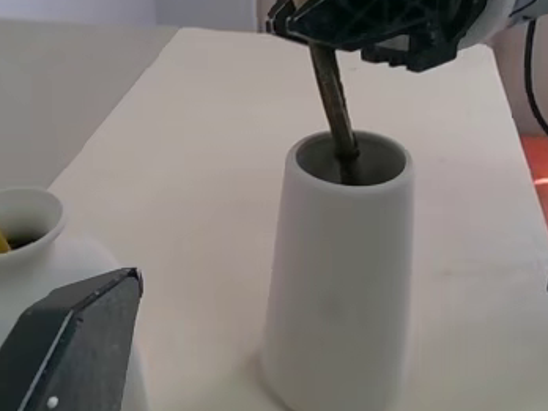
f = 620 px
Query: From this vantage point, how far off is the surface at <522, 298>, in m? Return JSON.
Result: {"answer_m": 0.368}
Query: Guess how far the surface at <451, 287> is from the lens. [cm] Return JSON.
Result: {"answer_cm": 38.1}
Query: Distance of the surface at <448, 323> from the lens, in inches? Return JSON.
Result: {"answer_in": 13.9}
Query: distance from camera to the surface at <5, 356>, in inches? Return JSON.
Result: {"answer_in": 2.7}
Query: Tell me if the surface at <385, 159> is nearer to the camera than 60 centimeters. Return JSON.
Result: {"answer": true}
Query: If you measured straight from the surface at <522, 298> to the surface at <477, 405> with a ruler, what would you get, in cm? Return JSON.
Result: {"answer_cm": 9.1}
